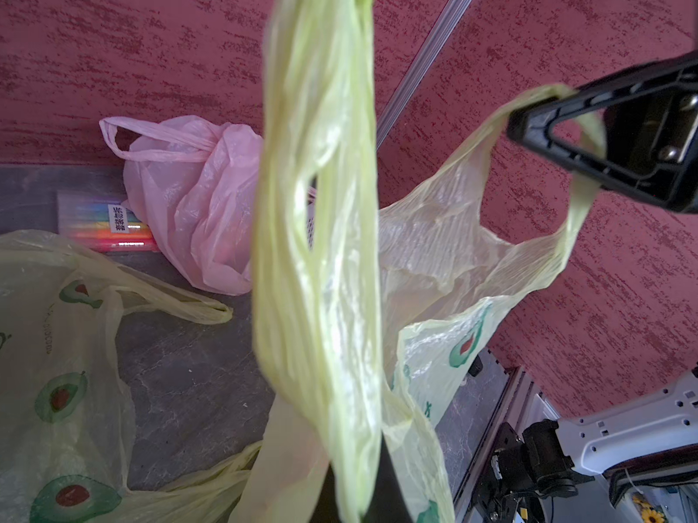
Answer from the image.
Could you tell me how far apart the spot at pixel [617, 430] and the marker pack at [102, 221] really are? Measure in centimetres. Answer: Around 73.6 cm.
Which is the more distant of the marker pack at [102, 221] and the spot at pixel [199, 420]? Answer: the marker pack at [102, 221]
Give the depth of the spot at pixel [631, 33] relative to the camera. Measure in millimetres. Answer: Roughly 524 mm from the viewpoint.
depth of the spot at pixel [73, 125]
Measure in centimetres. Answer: 44.0 cm.
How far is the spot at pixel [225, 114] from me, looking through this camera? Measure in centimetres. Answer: The depth is 56.4 cm.
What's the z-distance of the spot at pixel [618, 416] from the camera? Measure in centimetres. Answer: Maybe 37.5 cm.
